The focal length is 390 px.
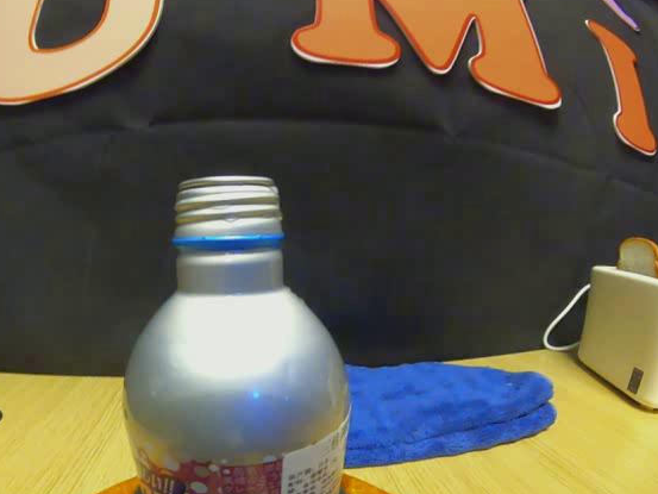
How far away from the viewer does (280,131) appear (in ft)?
1.17

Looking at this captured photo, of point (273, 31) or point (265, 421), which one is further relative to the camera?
point (273, 31)

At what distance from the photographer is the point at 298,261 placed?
381 millimetres

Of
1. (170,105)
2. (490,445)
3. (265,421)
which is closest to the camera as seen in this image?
(265,421)

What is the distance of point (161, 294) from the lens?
0.35 metres

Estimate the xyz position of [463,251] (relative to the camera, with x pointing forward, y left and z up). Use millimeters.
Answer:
(425, -157, -1)

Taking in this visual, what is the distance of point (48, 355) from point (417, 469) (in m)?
0.41

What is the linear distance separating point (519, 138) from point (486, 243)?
0.520ft

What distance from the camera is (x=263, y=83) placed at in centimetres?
34.5

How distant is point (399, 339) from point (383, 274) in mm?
92

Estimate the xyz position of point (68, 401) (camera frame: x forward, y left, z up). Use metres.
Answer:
(0.286, 0.258, -0.172)

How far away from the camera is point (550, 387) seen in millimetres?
290

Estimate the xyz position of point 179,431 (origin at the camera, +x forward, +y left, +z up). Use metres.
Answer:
(0.062, 0.028, -0.041)

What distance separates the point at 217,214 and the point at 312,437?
5.8 cm

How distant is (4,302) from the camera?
30.6 centimetres

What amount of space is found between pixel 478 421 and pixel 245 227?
29.4 centimetres

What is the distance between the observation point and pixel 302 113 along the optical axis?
0.36 m

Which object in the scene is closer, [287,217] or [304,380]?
[304,380]

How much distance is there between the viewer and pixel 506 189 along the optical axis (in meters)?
0.42

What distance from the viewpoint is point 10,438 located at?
0.643 feet

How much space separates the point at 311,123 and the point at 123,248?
0.23 m

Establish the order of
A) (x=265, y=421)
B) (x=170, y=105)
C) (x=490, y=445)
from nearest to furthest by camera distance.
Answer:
1. (x=265, y=421)
2. (x=490, y=445)
3. (x=170, y=105)
